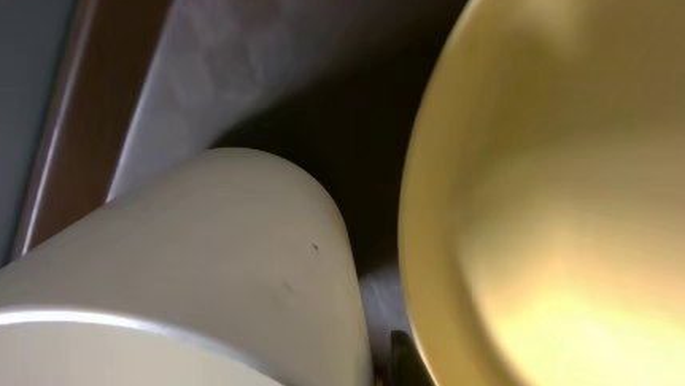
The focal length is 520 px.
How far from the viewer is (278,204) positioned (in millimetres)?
113

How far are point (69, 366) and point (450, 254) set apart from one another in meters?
0.088

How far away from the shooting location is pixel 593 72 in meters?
0.111

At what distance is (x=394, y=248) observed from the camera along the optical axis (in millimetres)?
139

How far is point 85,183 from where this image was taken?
152mm

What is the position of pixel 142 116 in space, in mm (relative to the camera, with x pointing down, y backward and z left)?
(-21, -147, 56)

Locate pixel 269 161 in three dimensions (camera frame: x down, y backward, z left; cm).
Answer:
(-0.8, -13.3, 1.9)

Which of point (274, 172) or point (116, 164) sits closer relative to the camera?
point (274, 172)

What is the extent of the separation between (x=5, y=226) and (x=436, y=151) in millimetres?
125

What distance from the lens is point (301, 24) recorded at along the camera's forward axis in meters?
0.128

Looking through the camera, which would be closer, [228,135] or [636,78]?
[636,78]

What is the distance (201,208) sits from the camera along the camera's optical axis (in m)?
0.097

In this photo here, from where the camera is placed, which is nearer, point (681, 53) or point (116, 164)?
point (681, 53)

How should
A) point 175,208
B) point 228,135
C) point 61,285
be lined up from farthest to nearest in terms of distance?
point 228,135, point 175,208, point 61,285

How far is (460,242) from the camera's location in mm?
128

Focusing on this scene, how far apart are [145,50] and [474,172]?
92 mm

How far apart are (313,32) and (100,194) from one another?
0.081 meters

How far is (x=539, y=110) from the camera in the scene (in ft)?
0.381

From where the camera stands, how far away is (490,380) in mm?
135

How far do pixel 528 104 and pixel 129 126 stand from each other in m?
0.108

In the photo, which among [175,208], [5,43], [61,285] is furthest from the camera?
[5,43]

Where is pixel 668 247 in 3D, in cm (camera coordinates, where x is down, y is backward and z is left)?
(1.3, -11.9, -7.8)

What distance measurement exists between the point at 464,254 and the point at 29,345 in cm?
9.7
